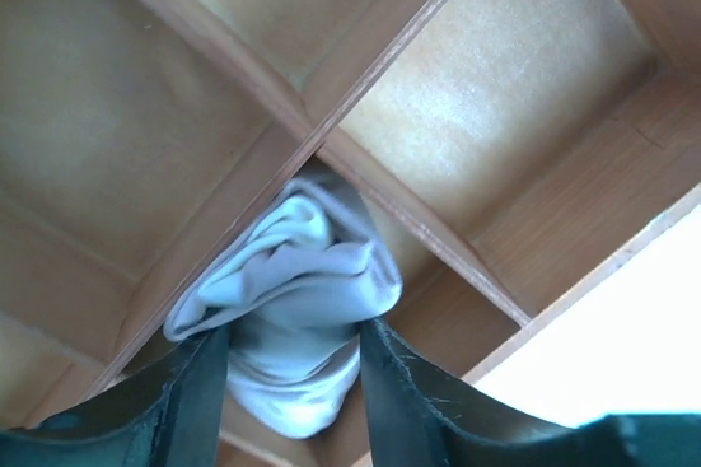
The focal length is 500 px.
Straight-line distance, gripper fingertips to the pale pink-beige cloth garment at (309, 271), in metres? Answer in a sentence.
The straight-line distance between the gripper tips and the pale pink-beige cloth garment at (309, 271) is 0.027 m.
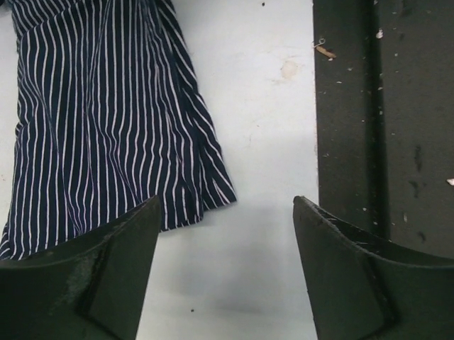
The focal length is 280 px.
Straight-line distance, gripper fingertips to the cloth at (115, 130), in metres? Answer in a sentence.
The straight-line distance between the gripper tips and the cloth at (115, 130) is 0.122 m.
